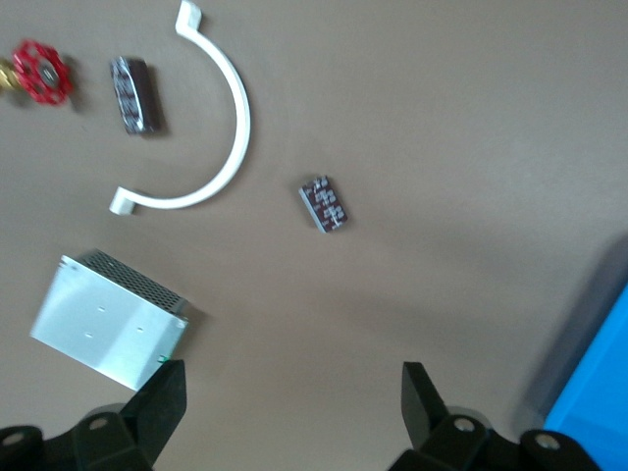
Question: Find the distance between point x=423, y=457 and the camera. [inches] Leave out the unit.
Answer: 3.4

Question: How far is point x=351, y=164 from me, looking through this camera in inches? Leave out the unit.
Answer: 14.3

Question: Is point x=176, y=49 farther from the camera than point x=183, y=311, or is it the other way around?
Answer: point x=183, y=311

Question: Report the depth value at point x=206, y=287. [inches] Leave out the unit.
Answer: 15.6

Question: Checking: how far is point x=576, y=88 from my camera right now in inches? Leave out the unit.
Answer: 13.4

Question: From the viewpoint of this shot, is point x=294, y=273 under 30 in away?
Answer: yes

